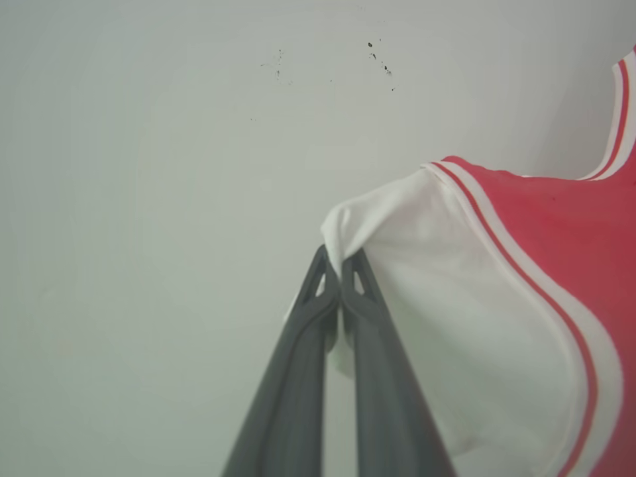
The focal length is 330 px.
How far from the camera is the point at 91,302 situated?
353mm

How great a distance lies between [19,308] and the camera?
1.158ft

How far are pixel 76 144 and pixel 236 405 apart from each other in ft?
1.04

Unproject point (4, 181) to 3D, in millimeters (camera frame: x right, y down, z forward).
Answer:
(-307, -56, 337)

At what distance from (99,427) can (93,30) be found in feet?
1.34

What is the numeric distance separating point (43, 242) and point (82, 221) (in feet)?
0.15

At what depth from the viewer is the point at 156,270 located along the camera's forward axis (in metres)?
0.35

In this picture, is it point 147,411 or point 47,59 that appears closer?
point 47,59

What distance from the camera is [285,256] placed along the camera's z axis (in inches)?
14.11

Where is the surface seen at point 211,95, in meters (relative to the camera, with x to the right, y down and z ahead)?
(-0.102, -0.137, 0.318)

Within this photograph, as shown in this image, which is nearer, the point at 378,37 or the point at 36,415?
the point at 378,37

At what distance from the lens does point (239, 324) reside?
1.193ft

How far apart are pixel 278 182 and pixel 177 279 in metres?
0.14

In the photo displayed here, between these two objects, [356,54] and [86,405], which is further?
[86,405]

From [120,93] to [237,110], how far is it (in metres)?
0.11

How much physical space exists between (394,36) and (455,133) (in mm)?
126

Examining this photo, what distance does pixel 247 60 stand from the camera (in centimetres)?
31.2

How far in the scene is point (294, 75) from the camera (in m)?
0.32

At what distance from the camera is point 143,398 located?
14.77 inches

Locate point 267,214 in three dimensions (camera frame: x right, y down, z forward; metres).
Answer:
(-0.052, -0.026, 0.349)

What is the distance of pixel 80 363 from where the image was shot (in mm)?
365
